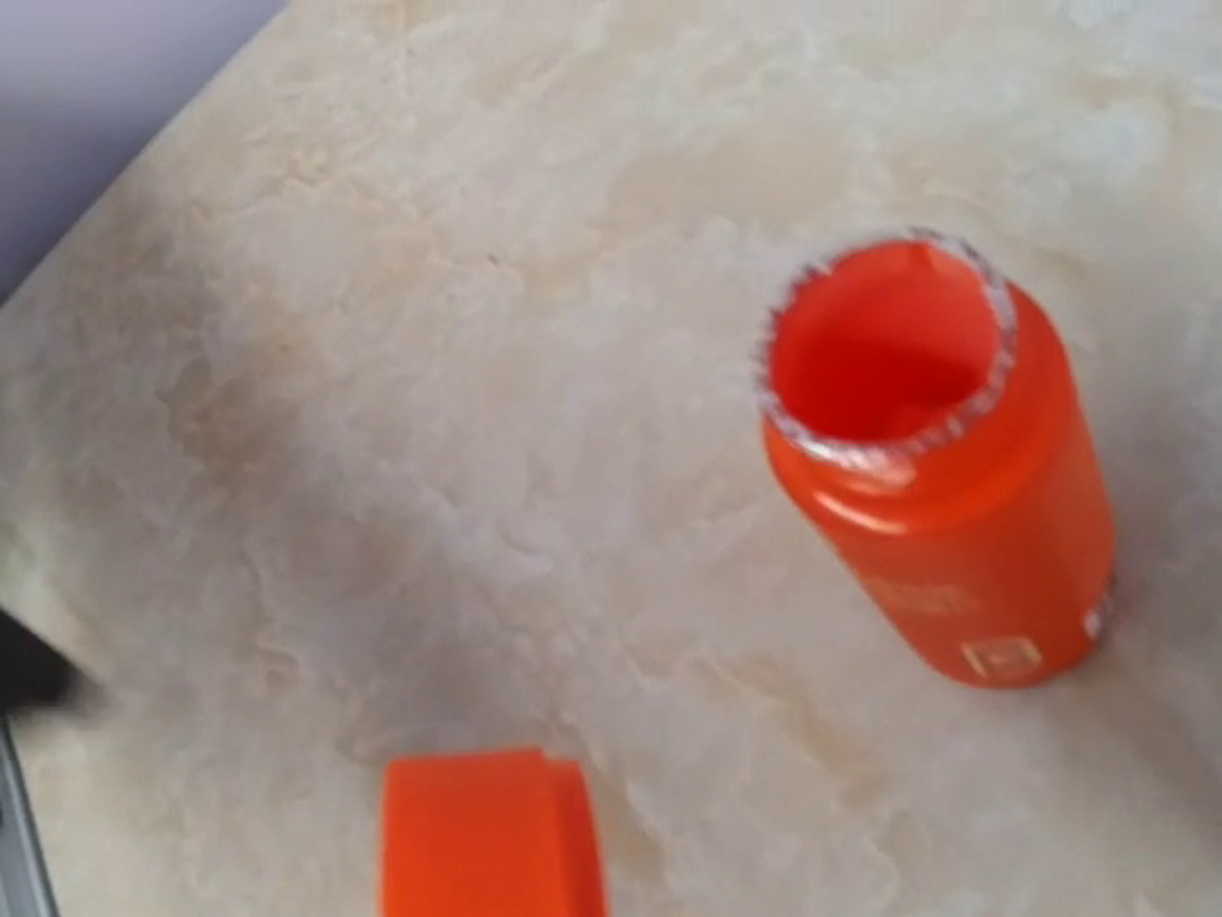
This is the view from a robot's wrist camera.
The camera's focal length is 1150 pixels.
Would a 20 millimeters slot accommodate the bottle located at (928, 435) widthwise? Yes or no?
no
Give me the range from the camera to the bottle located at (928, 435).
~159 millimeters
